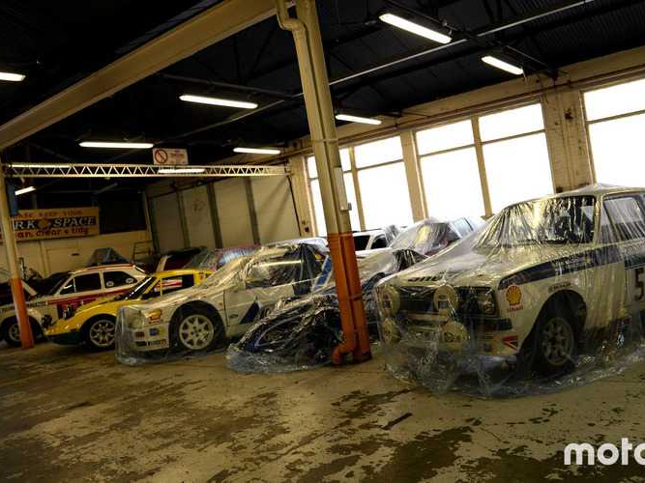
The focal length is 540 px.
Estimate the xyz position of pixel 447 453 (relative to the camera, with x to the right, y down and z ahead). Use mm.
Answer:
(773, 1315, 3278)

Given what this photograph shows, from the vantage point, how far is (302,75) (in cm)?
634

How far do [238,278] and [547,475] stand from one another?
5620 mm

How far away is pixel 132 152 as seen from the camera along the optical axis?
61.1 ft

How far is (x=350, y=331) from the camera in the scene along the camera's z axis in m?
6.00

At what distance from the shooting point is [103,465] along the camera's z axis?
4.16 metres

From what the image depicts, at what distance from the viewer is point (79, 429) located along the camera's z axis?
521 cm

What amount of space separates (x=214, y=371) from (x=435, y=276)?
336cm

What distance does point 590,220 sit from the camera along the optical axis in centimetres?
467

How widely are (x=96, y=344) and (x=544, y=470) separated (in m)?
8.70

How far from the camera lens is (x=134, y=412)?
5.46 m

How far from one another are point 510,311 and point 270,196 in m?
16.6

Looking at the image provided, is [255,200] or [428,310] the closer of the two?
[428,310]

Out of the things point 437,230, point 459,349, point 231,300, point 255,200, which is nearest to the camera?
point 459,349

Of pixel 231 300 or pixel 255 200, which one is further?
pixel 255 200

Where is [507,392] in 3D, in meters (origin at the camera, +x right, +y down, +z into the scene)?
(1.44, 1.18, 4.09)

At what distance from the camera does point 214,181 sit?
2216 cm

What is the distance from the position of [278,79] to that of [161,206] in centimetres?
1344

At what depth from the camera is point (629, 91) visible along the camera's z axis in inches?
485

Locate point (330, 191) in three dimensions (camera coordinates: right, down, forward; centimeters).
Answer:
(9, -58, 622)

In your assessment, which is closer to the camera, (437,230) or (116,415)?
(116,415)

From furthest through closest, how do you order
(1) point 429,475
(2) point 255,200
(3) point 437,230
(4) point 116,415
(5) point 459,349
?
(2) point 255,200, (3) point 437,230, (4) point 116,415, (5) point 459,349, (1) point 429,475

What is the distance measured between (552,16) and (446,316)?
366 inches
